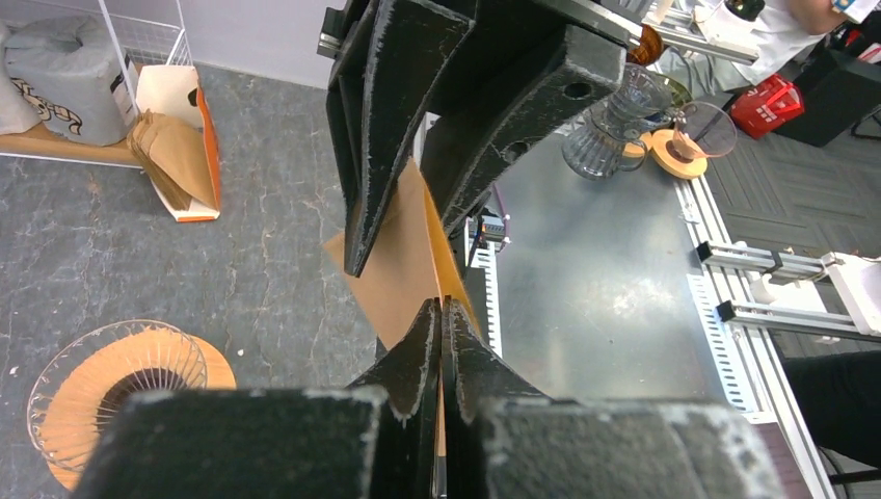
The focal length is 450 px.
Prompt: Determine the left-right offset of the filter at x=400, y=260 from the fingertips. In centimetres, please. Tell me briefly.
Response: 1.6 centimeters left, more or less.

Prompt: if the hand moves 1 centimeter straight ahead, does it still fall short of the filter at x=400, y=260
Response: yes

